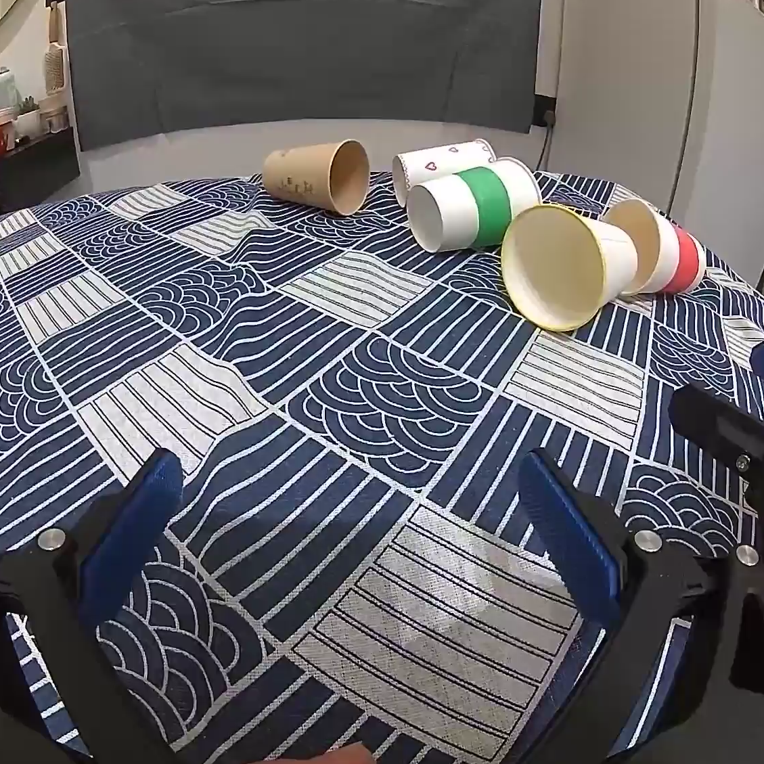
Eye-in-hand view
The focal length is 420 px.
Operator: The brown cup near (328, 176) and the blue-and-white cloth near (350, 574): distance? Reply in plain English.
Robot: The straight-line distance between the brown cup near (328, 176) and the blue-and-white cloth near (350, 574) is 30cm.
Operator: How long is the brown cup in actual size? Reply in plain English.
Robot: End to end, the brown cup spans about 10cm.
Operator: Guess how far the brown cup is from the lens. Reply in plain English.
Robot: Seen from the camera, the brown cup lies at a depth of 33cm.
